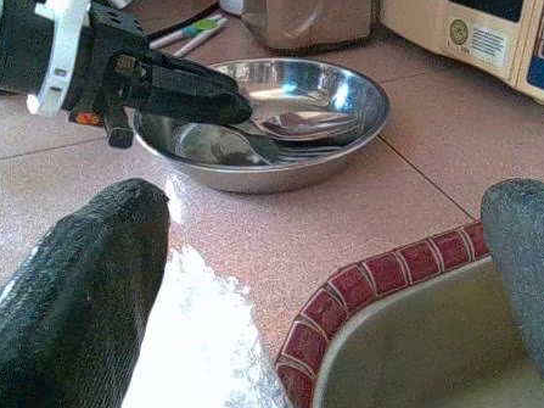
How far does the camera sit from point (x=280, y=39)? Tell me briefly.
Roughly 43.9 cm.
what depth is point (x=91, y=37) at
Tell me briefly.
Estimated at 24.8 cm.
How far from the camera would you say point (x=448, y=219) is? Answer in a sentence.
That's 25.9 cm.
Point (x=353, y=50) is further than point (x=202, y=275) by how much? Answer in a sentence.
I'd say 26.6 cm.
What is the distance between the camera and point (x=285, y=375)? Answer in a sentence.
I'd say 18.7 cm.
